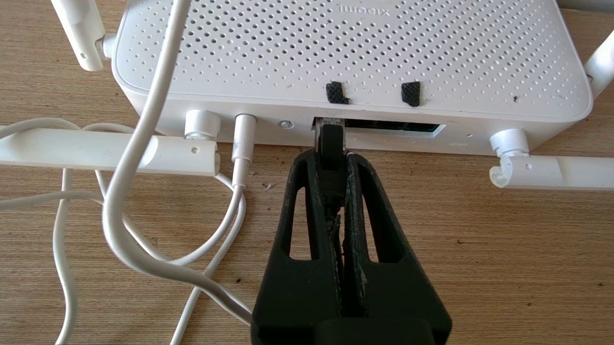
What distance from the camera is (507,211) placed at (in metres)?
0.155

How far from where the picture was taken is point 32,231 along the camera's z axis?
130 millimetres

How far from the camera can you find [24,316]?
0.387 feet

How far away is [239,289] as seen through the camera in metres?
0.129

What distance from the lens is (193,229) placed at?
0.449 ft

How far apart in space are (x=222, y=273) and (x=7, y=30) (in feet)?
0.554

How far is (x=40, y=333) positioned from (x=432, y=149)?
0.176 m

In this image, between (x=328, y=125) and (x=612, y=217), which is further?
(x=612, y=217)

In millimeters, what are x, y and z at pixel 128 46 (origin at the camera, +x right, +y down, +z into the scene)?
(-70, -49, 128)

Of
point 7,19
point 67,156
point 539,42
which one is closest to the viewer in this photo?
point 67,156

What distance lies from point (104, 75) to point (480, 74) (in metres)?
0.174

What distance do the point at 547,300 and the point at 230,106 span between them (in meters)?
0.155

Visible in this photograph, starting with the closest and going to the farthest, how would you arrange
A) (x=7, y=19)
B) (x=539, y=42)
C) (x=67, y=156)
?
(x=67, y=156), (x=539, y=42), (x=7, y=19)

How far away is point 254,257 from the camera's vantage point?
135 millimetres

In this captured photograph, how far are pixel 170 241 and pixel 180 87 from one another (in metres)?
0.062

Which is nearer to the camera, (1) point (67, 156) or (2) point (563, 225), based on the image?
(1) point (67, 156)

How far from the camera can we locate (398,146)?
156 millimetres

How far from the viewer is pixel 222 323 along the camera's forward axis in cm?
12.4

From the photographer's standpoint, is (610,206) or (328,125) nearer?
(328,125)

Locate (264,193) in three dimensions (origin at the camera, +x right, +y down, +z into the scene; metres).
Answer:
(-0.019, 0.009, 0.146)

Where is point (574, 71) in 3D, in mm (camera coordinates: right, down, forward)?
(117, -45, 145)

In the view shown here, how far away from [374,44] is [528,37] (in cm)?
7.3

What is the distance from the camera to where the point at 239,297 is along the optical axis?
0.423 ft
